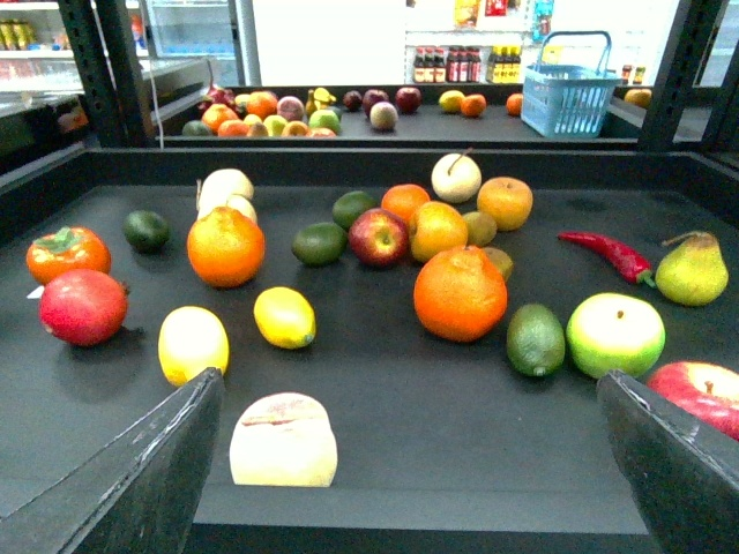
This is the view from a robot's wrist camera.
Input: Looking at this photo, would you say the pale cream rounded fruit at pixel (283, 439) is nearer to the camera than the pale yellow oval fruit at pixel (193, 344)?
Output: yes
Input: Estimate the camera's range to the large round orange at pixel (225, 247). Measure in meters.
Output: 0.585 m
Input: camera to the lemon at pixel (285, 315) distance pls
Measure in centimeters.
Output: 49.1 cm
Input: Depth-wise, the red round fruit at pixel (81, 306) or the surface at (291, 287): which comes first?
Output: the red round fruit at pixel (81, 306)
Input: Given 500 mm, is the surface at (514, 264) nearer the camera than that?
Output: no
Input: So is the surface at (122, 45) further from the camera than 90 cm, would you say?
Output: yes
